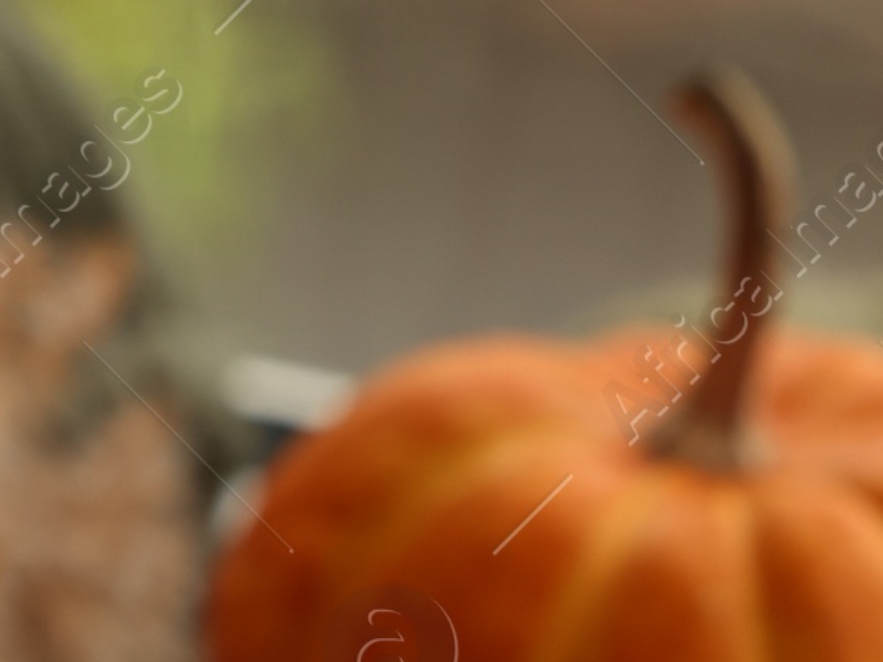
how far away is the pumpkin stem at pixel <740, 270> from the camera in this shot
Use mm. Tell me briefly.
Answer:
Depth: 554mm.
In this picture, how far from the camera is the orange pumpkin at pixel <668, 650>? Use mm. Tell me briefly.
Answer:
It's about 548mm away.
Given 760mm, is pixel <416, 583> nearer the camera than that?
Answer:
Yes
